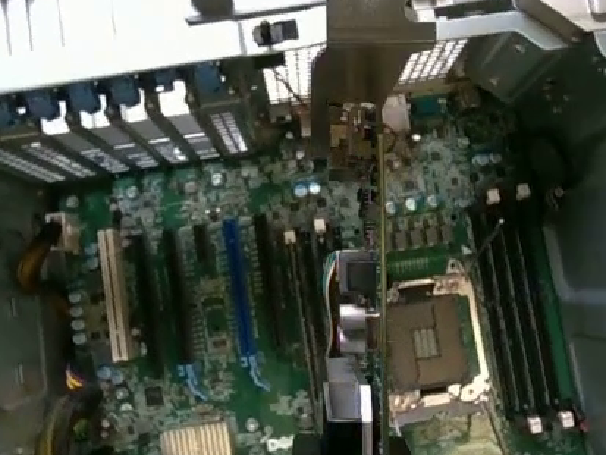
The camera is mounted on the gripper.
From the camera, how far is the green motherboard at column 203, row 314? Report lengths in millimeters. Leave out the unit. 386
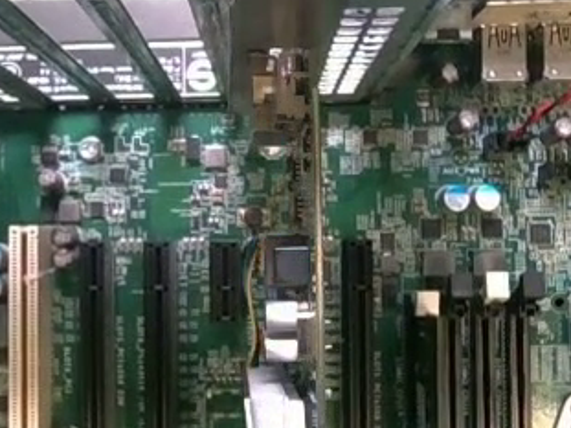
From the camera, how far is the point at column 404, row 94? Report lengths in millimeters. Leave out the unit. 233
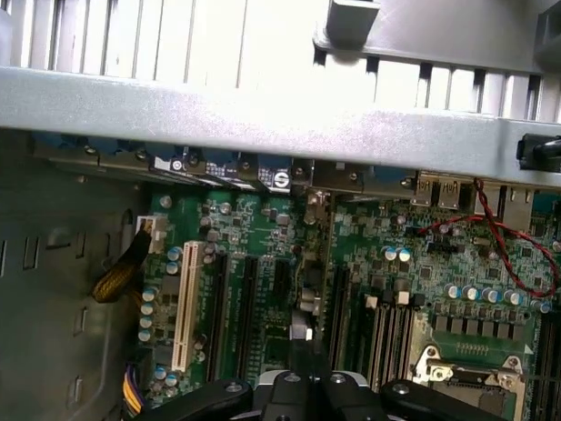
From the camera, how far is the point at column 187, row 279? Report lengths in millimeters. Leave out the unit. 234
